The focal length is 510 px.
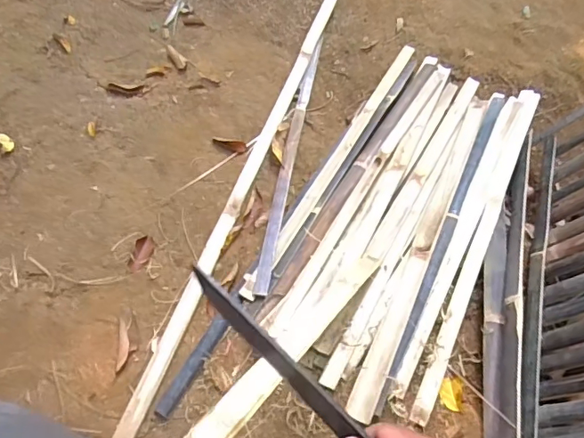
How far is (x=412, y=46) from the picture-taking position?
139.4 centimetres

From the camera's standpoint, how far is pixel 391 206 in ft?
3.582

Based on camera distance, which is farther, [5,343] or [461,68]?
[461,68]

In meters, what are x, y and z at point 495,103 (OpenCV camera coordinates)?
(0.523, -0.296, 1.299)

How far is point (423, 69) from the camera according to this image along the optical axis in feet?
4.450

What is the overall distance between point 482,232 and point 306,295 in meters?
0.402

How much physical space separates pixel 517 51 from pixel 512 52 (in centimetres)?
1.9

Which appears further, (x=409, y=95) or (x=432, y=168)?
(x=409, y=95)

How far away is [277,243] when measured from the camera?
39.83 inches

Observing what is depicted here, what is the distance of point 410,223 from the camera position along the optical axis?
3.492ft

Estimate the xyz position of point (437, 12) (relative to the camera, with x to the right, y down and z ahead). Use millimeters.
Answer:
(443, -627, 1536)

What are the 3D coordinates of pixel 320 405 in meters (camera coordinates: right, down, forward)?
(0.026, 0.173, 0.468)

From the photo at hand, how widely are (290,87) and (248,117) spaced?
5.73 inches

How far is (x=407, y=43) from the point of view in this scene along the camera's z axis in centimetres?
142.4

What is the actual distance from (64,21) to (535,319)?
137.7 centimetres

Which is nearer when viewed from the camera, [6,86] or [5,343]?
[5,343]

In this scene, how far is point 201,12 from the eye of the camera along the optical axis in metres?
1.444

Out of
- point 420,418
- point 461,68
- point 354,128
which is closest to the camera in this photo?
point 420,418

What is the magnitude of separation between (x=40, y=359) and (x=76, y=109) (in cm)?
60.3

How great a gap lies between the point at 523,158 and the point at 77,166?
1.003 metres

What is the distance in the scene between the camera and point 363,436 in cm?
45.3

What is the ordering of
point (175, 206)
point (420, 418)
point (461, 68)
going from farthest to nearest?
point (461, 68), point (175, 206), point (420, 418)

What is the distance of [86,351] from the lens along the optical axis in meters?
0.895
